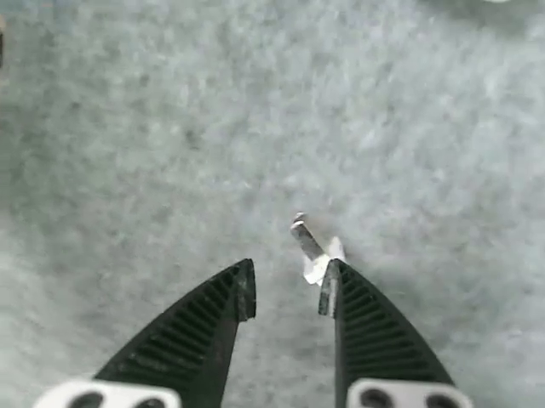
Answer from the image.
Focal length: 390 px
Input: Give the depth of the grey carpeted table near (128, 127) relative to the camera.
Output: 5.4 inches.
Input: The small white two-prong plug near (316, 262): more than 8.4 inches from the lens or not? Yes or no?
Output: No.
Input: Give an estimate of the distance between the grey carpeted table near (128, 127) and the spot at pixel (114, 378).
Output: 3.4 inches.
